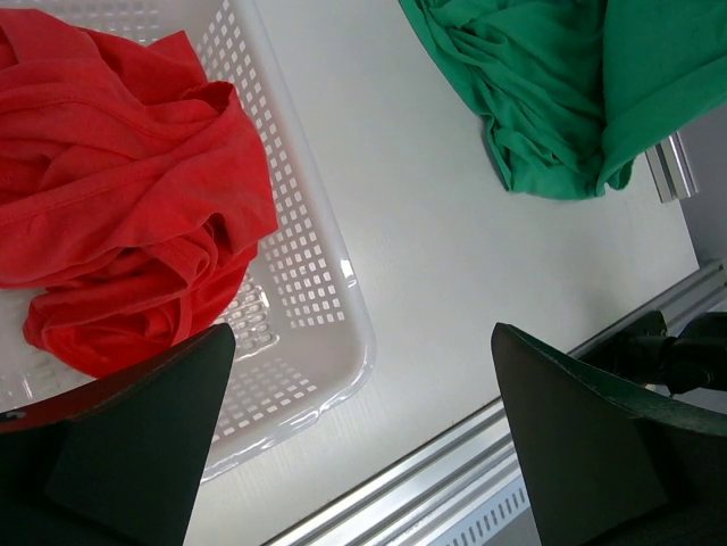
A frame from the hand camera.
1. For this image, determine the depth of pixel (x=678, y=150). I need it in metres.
From the lens, pixel (x=678, y=150) is about 0.657 m away.
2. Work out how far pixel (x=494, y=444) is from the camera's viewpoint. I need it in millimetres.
The distance from the camera to pixel (x=494, y=444) is 495 mm.
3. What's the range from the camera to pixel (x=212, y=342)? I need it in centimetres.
The distance from the camera to pixel (x=212, y=342) is 13.0 cm.
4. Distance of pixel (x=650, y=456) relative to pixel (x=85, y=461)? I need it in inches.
As the crow flies, pixel (x=85, y=461) to pixel (x=650, y=456) is 3.5 in.
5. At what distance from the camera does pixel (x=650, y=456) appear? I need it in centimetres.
Seen from the camera, pixel (x=650, y=456) lies at a depth of 6.7 cm.
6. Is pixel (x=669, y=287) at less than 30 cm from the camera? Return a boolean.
False
